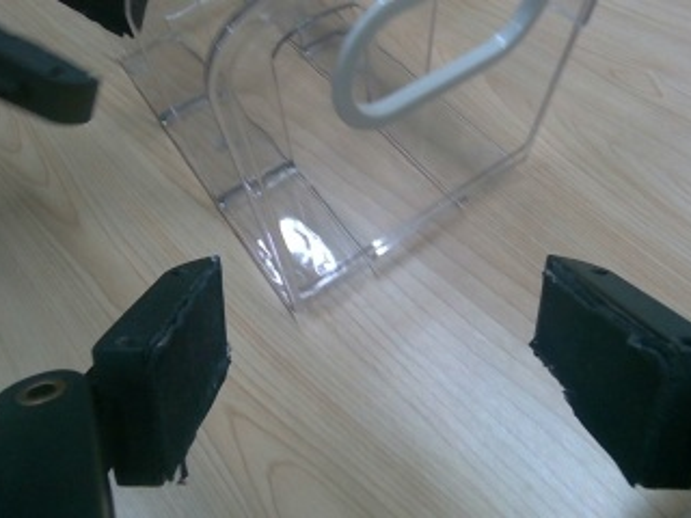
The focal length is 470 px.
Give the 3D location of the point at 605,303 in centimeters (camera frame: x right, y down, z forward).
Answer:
(4.4, 0.8, 8.0)

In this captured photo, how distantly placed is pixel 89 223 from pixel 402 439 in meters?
0.199

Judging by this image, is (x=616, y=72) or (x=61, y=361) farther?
(x=616, y=72)

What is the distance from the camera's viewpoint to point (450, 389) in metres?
0.197

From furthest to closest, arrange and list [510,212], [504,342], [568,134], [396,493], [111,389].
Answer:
1. [568,134]
2. [510,212]
3. [504,342]
4. [396,493]
5. [111,389]

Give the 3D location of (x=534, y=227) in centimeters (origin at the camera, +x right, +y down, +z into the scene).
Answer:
(9.3, -1.5, 23.1)

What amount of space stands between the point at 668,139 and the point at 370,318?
18.9 cm

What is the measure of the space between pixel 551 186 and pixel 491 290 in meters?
0.069

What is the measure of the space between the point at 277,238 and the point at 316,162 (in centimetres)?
5.2

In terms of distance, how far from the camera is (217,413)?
0.657 feet

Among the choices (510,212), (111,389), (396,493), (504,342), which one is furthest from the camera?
(510,212)

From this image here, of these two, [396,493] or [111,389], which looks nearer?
[111,389]

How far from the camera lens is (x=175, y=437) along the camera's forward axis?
7.1 centimetres

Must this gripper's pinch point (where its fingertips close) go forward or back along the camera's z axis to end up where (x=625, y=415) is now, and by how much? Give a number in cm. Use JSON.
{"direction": "back", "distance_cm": 3.9}

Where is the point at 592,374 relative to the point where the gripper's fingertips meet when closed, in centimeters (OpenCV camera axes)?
(3.5, 1.4, -3.2)

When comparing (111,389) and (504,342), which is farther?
(504,342)

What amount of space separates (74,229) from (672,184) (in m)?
0.315

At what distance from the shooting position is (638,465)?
0.230 ft

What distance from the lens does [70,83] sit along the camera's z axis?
139mm

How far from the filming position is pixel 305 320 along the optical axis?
8.57 inches

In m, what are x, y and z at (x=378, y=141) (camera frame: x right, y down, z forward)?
(0.019, -0.067, 0.266)

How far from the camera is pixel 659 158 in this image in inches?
9.66

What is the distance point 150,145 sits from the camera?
0.279 m

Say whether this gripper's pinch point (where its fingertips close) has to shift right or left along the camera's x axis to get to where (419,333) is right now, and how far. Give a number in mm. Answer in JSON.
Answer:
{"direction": "right", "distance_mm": 26}

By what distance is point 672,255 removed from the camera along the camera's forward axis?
0.219 m

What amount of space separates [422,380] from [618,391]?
0.426 feet

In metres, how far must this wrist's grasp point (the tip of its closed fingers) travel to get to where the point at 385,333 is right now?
0.103
